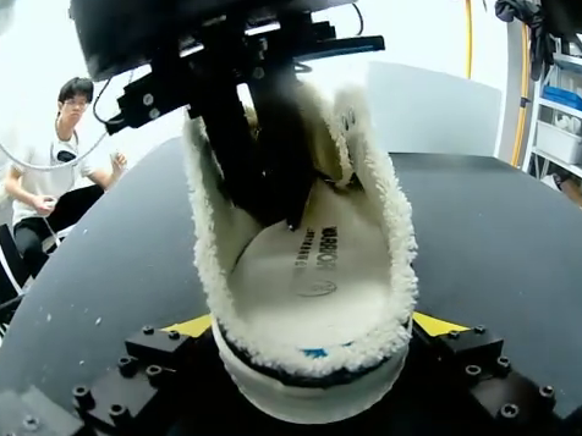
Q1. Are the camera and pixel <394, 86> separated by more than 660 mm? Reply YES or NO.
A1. NO

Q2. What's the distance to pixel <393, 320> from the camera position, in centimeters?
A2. It's roughly 6 cm from the lens.

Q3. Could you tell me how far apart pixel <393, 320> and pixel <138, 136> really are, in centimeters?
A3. Around 162 cm.

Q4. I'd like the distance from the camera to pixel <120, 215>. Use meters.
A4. 0.23 m, roughly.

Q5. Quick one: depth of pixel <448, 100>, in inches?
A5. 13 in or so.

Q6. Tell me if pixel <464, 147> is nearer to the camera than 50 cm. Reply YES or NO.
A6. YES

